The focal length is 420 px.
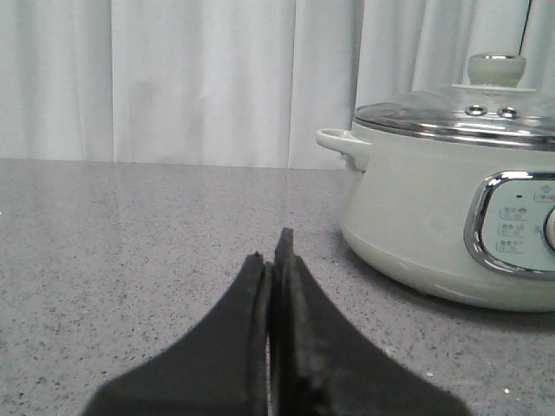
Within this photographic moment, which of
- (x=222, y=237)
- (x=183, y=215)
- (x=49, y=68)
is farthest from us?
(x=49, y=68)

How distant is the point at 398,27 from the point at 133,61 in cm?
45.5

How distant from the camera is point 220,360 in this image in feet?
0.216

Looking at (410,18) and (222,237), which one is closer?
(222,237)

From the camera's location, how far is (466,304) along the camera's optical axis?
1.063 feet

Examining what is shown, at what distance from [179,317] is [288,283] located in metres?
0.224

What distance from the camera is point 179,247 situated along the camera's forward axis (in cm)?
42.5

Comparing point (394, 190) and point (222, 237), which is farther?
point (222, 237)

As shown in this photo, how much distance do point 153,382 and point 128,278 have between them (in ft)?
1.066

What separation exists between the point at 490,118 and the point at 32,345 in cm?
34.3

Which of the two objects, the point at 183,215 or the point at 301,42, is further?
the point at 301,42

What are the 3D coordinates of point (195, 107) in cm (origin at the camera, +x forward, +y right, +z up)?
(76.0, -14.8, 14.6)

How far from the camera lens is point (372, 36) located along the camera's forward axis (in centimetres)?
72.8

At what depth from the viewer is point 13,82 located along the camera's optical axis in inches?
28.51

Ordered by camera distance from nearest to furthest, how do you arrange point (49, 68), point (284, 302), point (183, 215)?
point (284, 302), point (183, 215), point (49, 68)

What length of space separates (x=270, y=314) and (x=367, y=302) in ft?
0.803

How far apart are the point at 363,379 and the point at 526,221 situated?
26.8cm

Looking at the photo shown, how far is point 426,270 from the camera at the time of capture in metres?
0.321

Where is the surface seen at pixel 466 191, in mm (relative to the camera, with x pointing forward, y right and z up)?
(296, 130, -2)

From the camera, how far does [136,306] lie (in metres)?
0.319

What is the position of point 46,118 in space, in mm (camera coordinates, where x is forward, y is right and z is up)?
(746, -403, 123)

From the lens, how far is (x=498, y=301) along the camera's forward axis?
0.308m

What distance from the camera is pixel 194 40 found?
0.726 meters
